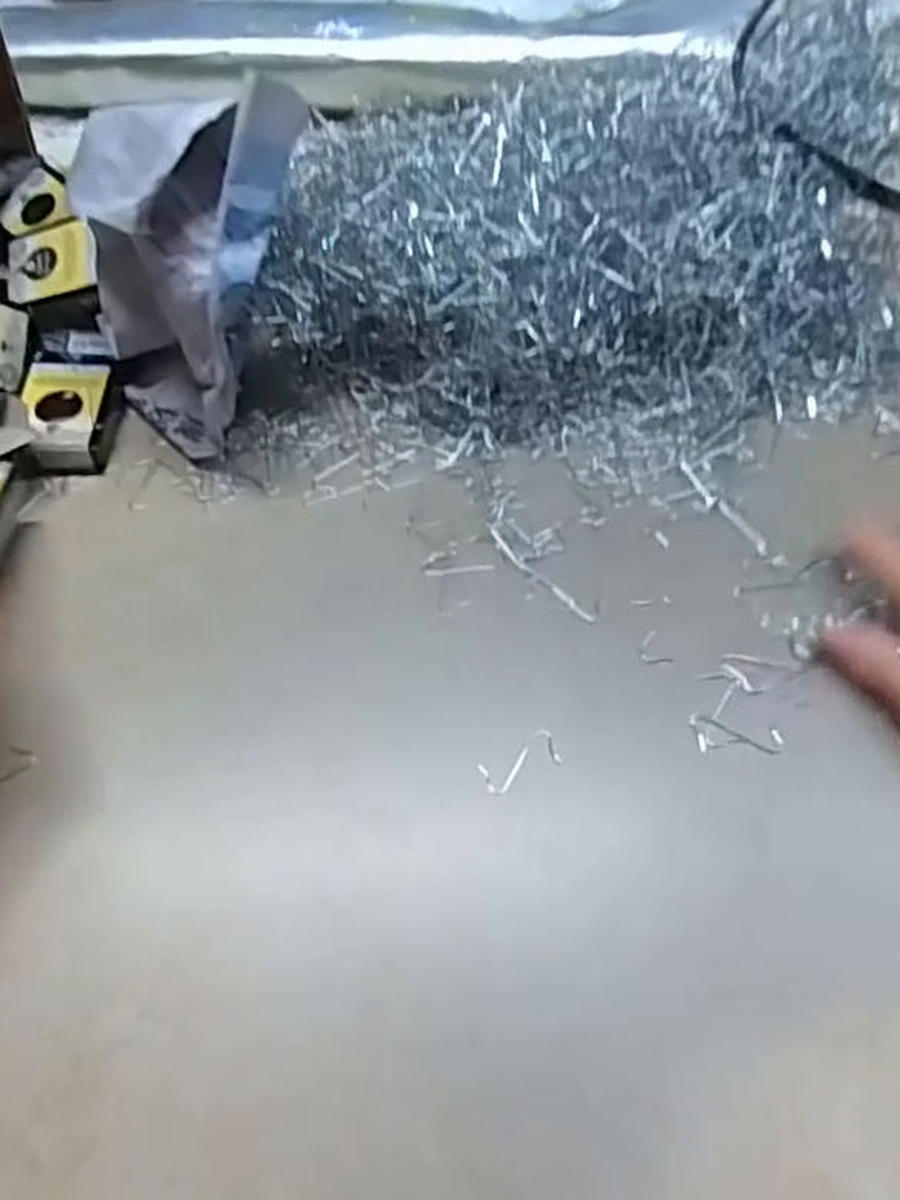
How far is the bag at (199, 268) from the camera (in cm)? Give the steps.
Edge pixels: (262, 75), (170, 444)
Physical size ~ 19.0 cm
Size in the image = sqrt((262 - 170)**2 + (444 - 75)**2) = 380 px
Focal length ~ 920 px
Depth = focal length * physical size / size in the image = 920 * 19.0 / 380 = 46.0 cm
